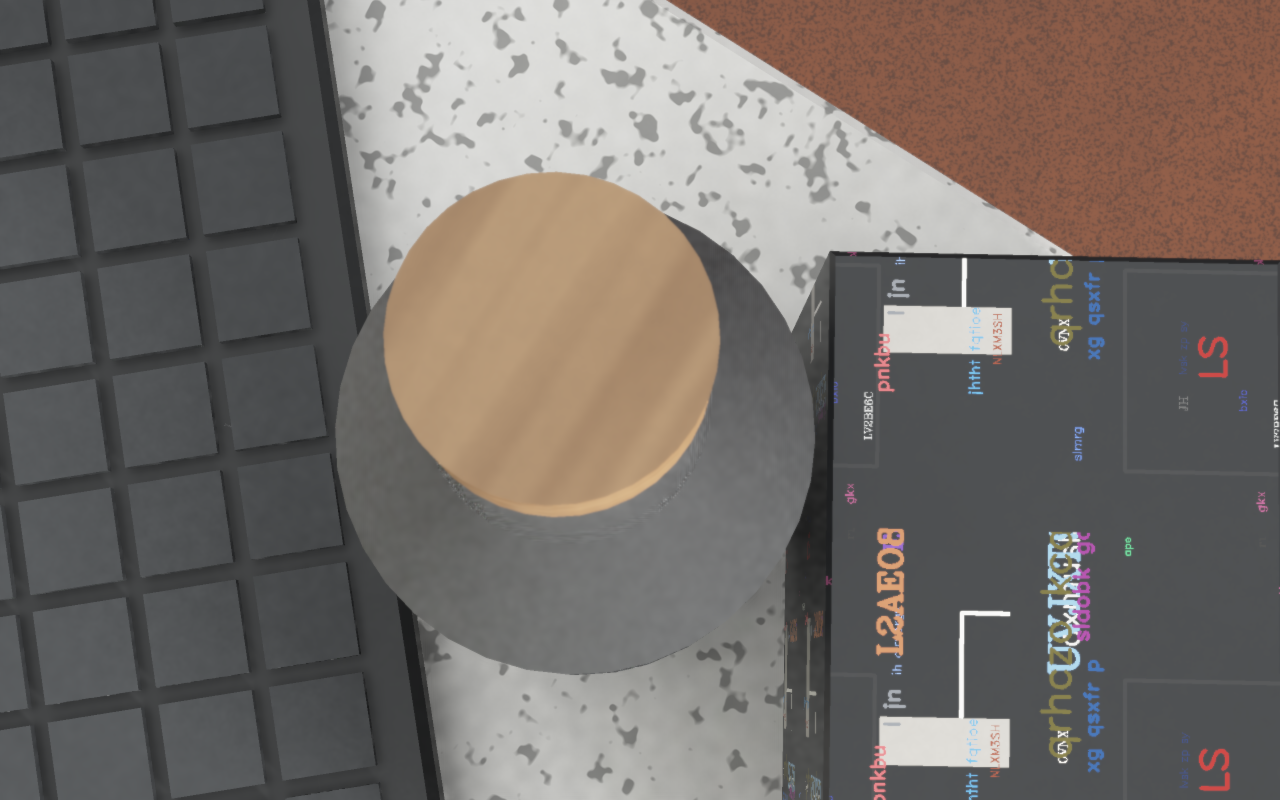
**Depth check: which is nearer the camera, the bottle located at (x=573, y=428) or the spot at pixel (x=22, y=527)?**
The bottle located at (x=573, y=428).

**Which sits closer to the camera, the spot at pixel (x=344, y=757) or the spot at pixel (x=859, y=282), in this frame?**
The spot at pixel (x=859, y=282).

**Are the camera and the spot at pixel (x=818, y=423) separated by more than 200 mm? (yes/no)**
Yes.

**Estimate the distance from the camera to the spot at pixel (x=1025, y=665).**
358 mm.

